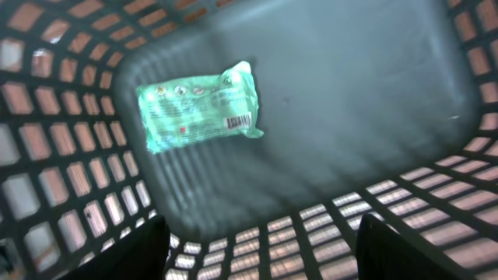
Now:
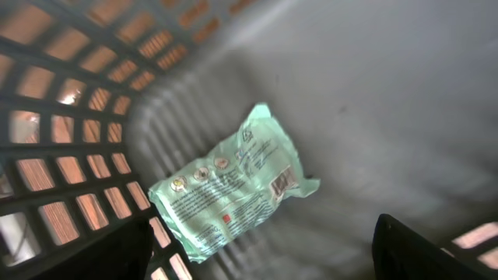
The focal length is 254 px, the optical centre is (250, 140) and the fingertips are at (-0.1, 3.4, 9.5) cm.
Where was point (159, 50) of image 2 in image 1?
[154, 23]
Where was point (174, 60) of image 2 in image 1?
[164, 32]
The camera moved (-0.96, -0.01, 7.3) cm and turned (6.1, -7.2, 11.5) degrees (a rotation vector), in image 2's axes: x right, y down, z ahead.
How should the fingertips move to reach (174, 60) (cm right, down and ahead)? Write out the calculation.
Match in image 1: (164, 32)
Lens distortion: small
With the camera's turn undone = (164, 32) rotated by (-6.1, 7.2, -11.5) degrees = (185, 80)
Shift in y = 80 - 60 = 20 px
Pixels from centre = 80 - 140 = -60 px
Depth = (focal length * move down - pixels from centre * move ahead) / shift = (254 * (-0.01) - (-60) * 7.3) / 20 = (-2.54 - (-438)) / 20 = 435.46 / 20 = 21.8 cm
Right of the camera ~ -6.6 cm
Down from the camera ~ -7.0 cm
From the fingertips = (right, down, depth) - fingertips = (-6.6, -7.0, 21.8) - (-0.1, 3.4, 9.5) = (-6.5, -10.4, 12.3) cm
Would closing now pinch that exact spot? no
